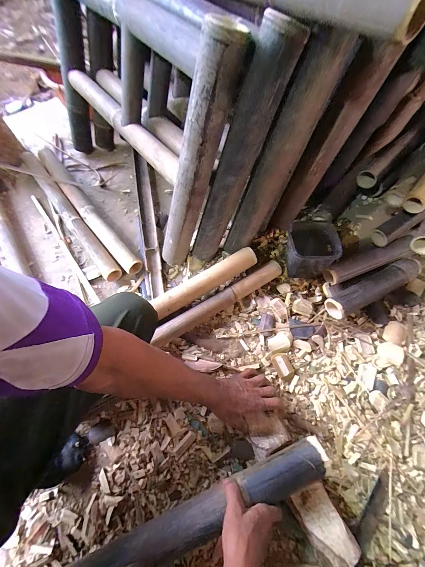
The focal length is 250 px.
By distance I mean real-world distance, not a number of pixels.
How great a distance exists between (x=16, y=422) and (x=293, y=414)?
51.9cm

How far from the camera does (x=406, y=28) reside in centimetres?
26.7

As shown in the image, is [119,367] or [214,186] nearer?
[119,367]

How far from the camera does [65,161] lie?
36.08 inches

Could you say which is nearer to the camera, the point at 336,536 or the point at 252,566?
the point at 252,566

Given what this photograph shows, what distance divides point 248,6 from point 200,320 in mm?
601

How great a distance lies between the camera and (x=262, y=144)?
19.03 inches

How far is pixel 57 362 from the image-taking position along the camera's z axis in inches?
9.21

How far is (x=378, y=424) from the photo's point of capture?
53.6 cm

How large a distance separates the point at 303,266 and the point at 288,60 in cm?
40.1

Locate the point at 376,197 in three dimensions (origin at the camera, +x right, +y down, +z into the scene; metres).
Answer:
(0.512, -0.270, 0.770)

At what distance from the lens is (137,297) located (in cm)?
46.5

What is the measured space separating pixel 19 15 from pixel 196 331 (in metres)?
2.272

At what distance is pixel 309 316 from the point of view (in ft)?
2.095

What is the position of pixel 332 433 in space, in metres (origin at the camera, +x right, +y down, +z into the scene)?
(0.260, 0.324, 0.534)

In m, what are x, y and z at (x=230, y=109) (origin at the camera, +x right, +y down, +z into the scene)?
(0.032, -0.305, 0.433)

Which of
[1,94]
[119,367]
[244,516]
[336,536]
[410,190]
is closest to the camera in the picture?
[119,367]

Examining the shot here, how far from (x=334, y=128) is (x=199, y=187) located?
313 millimetres

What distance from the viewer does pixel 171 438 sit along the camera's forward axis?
54.6 cm

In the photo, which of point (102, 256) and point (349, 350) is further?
point (102, 256)

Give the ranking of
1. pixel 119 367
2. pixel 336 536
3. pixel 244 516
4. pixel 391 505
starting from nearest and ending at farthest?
pixel 119 367 → pixel 244 516 → pixel 336 536 → pixel 391 505

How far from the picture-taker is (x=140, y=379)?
13.61 inches

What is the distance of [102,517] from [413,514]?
1.996ft
